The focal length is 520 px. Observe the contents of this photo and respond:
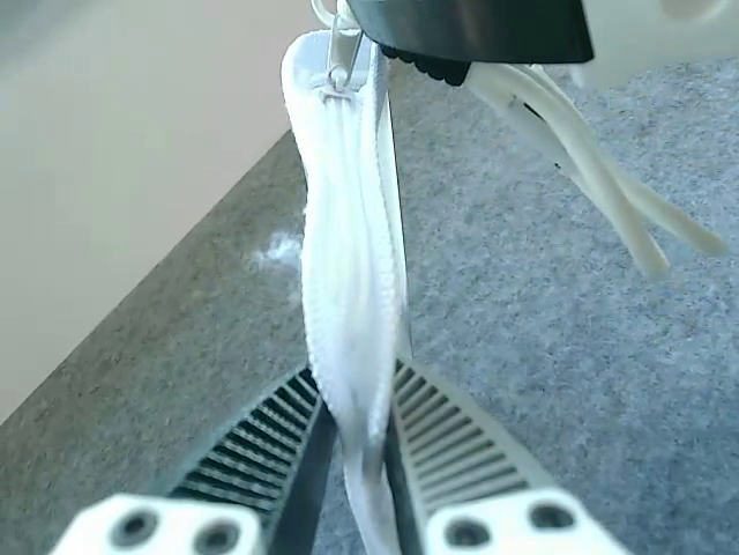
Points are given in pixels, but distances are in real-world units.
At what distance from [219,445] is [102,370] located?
1.383 ft

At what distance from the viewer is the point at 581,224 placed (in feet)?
1.093

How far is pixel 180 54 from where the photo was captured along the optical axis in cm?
47.3

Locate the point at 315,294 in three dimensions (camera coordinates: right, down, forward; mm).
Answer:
(-13, 6, 113)

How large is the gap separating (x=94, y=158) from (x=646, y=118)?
17.51 inches

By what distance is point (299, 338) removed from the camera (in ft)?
1.237

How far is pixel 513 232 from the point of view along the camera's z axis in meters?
0.353

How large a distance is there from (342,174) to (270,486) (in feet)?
0.227

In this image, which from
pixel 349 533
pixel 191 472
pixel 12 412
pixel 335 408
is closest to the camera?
pixel 191 472

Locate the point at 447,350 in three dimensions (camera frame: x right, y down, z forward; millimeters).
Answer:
(42, 50, 317)

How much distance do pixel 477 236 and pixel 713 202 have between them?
14.0cm

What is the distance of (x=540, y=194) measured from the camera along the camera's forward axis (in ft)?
1.196

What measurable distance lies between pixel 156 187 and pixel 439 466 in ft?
1.579

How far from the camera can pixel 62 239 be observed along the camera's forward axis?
1.515 ft

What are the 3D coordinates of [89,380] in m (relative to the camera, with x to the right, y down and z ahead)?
(-0.248, 0.097, 0.451)

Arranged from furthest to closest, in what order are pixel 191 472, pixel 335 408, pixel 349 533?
pixel 349 533 → pixel 335 408 → pixel 191 472

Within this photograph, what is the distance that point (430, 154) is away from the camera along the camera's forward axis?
0.451 meters

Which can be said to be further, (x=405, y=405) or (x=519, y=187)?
(x=519, y=187)

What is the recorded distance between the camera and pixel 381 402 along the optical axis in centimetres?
10.6

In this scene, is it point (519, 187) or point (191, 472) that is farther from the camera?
point (519, 187)

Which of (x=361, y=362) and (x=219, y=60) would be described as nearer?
(x=361, y=362)

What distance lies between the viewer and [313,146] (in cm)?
12.6

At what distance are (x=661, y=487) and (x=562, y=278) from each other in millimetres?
125
